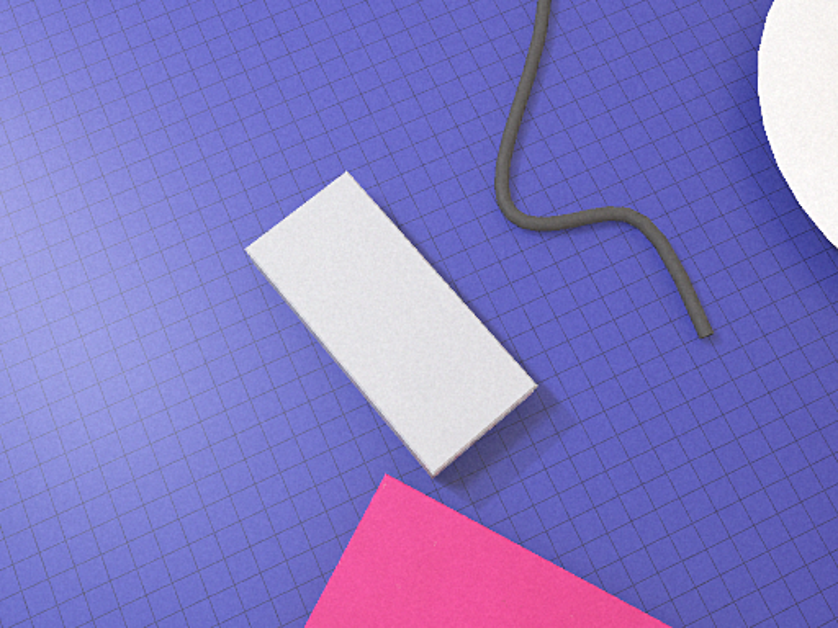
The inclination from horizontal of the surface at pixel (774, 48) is 13°.
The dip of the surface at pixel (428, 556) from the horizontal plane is 0°.
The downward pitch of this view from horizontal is 75°.
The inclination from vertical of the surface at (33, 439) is 90°.
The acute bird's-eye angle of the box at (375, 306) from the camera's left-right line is 50°.
